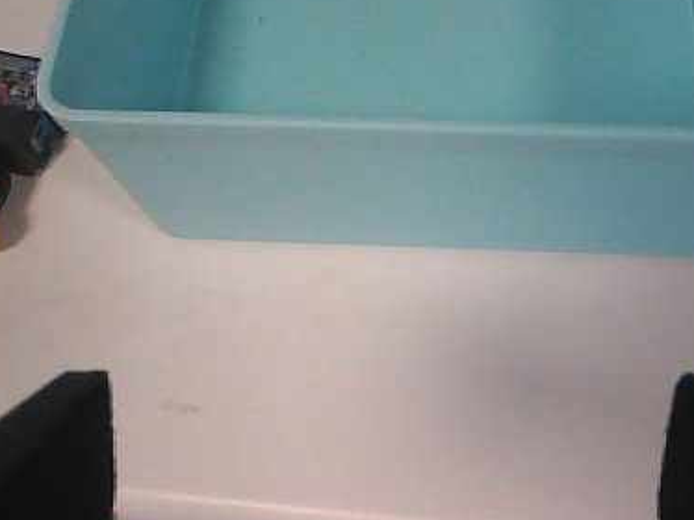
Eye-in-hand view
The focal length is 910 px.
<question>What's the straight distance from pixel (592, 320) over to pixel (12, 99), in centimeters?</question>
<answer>Around 23.5 cm</answer>
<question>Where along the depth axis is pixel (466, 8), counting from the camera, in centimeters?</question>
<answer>Around 38.7 cm</answer>
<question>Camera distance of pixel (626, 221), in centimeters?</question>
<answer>Around 30.8 cm</answer>
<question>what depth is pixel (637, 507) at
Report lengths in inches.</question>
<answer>Around 12.1 in</answer>
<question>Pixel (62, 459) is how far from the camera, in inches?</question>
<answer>Around 3.9 in</answer>
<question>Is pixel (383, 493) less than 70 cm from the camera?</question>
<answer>Yes</answer>
